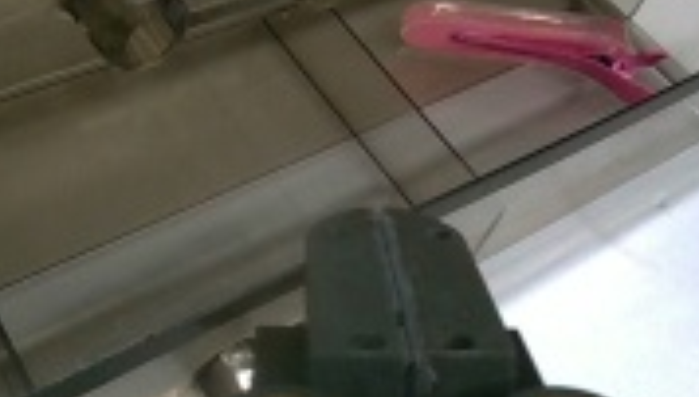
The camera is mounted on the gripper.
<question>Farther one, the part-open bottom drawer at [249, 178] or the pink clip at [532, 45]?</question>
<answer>The pink clip.</answer>
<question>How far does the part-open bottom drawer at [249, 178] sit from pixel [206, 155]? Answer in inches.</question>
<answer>~0.4 in.</answer>
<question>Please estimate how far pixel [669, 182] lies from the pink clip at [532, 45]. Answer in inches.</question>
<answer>~1.6 in.</answer>
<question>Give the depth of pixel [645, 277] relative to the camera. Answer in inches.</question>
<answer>~6.2 in.</answer>
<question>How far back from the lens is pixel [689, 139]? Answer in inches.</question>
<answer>~7.0 in.</answer>
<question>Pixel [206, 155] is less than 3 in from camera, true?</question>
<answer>No.</answer>
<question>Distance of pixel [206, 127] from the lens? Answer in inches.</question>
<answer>~6.2 in.</answer>
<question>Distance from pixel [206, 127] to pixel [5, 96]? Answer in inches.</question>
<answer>~2.3 in.</answer>
